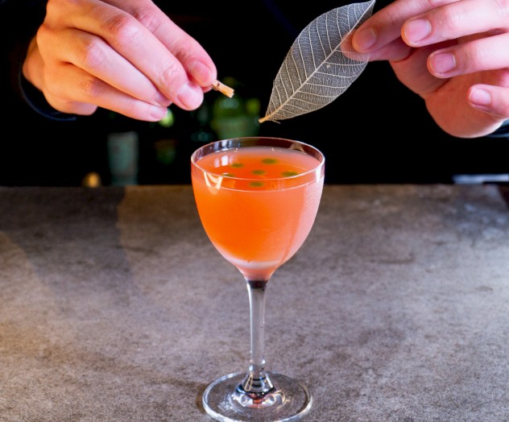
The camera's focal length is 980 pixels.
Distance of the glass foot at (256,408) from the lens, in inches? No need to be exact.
The depth is 22in.
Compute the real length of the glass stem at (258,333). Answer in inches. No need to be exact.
It's about 3in long.
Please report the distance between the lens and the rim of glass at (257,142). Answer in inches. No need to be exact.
It's 23in away.
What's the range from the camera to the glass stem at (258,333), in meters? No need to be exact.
0.55m.
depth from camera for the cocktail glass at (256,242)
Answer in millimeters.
Maybe 527mm.
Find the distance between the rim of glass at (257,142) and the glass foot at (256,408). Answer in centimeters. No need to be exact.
The distance is about 15cm.
